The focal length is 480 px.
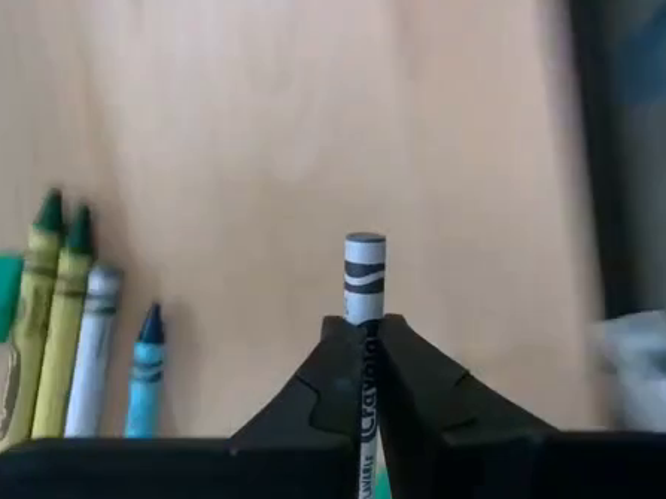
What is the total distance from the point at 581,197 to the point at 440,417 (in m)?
0.132

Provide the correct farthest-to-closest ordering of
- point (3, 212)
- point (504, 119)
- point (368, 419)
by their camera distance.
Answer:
point (504, 119), point (3, 212), point (368, 419)

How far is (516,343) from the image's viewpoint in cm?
16.6

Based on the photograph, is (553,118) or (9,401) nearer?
(9,401)

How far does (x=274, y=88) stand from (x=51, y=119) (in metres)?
0.065

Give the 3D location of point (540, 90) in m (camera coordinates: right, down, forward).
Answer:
(0.068, -0.053, 0.161)

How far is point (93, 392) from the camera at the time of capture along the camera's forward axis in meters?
0.138

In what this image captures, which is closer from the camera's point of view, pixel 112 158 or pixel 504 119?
pixel 112 158

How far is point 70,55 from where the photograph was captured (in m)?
0.135

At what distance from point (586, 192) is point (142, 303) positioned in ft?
0.493

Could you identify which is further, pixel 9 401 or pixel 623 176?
pixel 623 176

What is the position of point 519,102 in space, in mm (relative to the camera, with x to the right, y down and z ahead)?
(61, -48, 160)

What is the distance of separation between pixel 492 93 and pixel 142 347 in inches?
5.32

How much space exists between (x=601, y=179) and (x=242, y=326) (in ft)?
0.427

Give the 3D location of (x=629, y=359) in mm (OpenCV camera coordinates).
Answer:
(100, 37, 164)

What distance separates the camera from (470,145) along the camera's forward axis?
158mm

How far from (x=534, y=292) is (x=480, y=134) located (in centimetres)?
5.7

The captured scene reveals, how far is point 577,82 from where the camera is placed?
16.3cm

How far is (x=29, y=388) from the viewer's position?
13.6 cm

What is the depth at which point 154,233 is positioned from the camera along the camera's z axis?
14.3 centimetres

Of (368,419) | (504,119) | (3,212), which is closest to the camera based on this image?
(368,419)

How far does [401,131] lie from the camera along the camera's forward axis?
154mm

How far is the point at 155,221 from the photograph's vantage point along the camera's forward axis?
0.143 m
